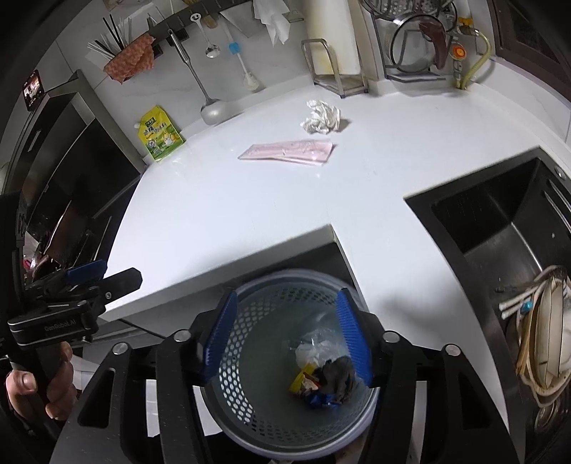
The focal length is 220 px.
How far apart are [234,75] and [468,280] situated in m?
0.754

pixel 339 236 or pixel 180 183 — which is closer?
pixel 339 236

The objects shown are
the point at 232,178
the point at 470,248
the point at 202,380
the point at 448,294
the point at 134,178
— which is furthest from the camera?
the point at 134,178

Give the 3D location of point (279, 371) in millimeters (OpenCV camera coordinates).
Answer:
(-17, 284, 430)

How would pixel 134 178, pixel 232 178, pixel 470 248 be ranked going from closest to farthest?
pixel 470 248
pixel 232 178
pixel 134 178

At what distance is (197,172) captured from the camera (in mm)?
447

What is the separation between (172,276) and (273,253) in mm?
156

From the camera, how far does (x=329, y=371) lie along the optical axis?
0.383 m

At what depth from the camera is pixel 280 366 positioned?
44.0 cm

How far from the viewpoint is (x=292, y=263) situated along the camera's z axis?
311mm

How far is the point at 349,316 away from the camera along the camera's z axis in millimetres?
98

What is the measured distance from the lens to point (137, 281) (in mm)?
148

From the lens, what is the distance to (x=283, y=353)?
1.494ft

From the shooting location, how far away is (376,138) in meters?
0.316

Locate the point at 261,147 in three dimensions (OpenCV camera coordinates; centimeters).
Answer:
(-5.1, -19.1, 40.6)

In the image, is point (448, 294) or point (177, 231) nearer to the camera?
point (448, 294)

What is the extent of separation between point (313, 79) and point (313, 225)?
24.04 inches

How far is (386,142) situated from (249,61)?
52.4 centimetres

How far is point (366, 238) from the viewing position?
0.733ft

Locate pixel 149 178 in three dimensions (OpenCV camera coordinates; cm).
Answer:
(-43.2, -20.6, 57.1)

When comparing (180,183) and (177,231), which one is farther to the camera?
(180,183)

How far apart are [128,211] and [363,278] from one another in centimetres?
60.8

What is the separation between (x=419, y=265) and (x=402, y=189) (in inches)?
4.22
